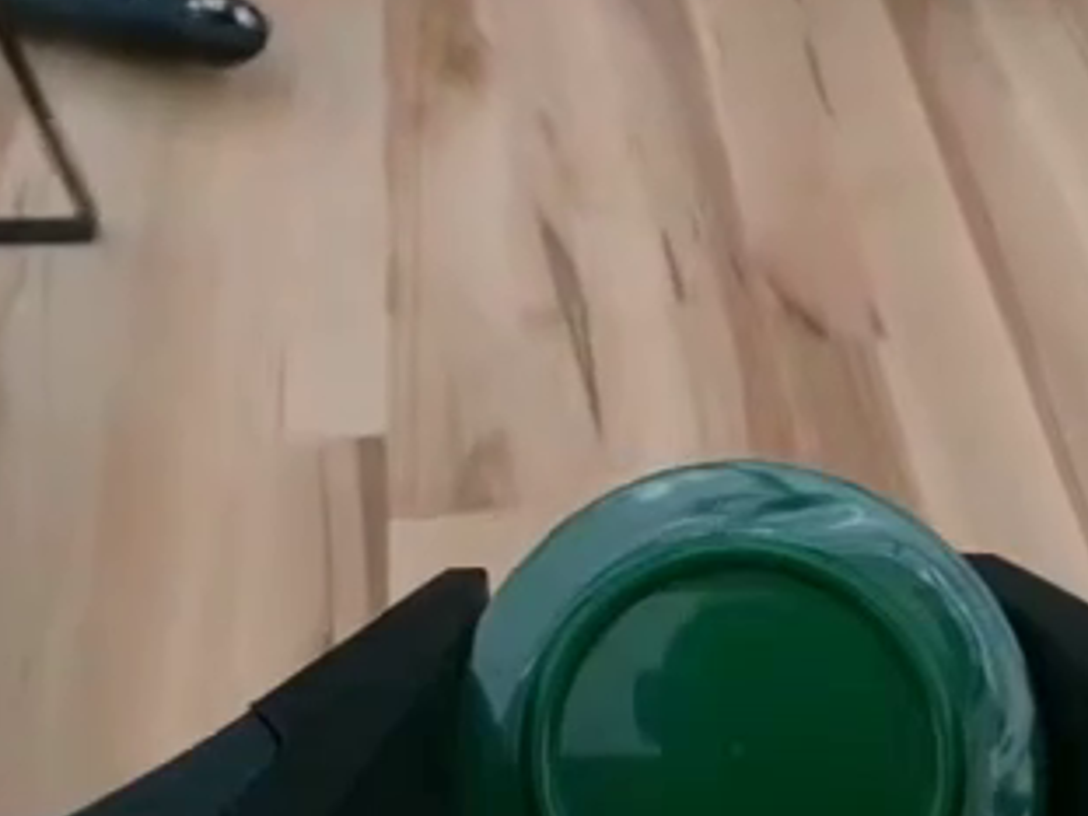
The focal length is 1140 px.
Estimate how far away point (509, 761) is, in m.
0.080
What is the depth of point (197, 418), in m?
0.373
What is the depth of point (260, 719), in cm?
7.2
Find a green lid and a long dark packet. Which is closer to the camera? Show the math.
Green lid: at (750, 730), depth ≈ 7.8 cm
Long dark packet: at (117, 12), depth ≈ 44.8 cm
Depths: 7.8 < 44.8
Closer to the camera: green lid
